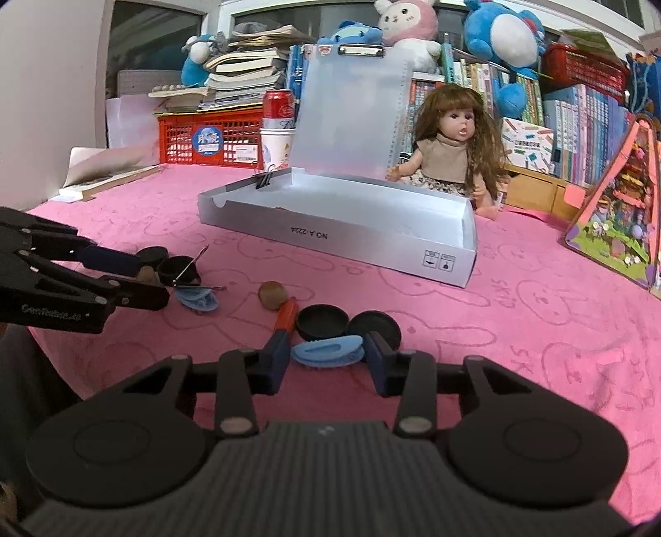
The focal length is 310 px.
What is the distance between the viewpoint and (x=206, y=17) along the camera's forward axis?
0.731 m

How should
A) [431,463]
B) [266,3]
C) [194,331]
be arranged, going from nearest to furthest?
1. [431,463]
2. [194,331]
3. [266,3]

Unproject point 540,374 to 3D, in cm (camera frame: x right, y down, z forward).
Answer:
(14.2, 7.4, 15.9)

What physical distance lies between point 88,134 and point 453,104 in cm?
79.9

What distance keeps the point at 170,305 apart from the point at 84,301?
0.282 ft

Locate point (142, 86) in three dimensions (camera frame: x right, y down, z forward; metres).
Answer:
(-0.519, -0.497, 0.641)

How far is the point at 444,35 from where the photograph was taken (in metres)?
0.553

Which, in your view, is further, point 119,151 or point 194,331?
point 119,151

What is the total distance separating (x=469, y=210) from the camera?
1.238 feet

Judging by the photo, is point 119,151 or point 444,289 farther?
point 119,151

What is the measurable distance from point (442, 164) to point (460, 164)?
3.3cm

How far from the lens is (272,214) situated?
29.9 centimetres

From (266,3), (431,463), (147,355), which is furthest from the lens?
(266,3)

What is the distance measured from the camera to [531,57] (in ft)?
1.552

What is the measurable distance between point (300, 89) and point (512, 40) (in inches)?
19.82

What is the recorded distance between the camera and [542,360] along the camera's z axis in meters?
0.172

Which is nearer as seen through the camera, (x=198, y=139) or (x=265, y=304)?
(x=265, y=304)

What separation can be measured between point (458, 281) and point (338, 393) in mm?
157

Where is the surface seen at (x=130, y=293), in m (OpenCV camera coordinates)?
(-0.127, 0.019, 0.169)

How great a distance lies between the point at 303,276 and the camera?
0.255 meters

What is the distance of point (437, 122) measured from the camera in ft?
1.578

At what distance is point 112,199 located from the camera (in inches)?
17.33

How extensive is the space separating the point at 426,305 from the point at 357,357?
9.9 centimetres
